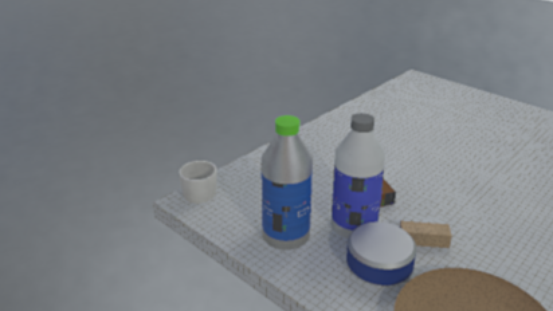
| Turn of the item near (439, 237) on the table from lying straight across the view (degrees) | 8 |
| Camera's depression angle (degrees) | 31 |
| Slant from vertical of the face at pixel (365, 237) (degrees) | 90 |
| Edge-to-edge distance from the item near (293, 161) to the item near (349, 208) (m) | 0.03 |
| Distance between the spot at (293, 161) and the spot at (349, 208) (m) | 0.11 |
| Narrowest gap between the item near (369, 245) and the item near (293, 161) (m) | 0.06 |
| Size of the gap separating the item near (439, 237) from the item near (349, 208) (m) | 0.03 |
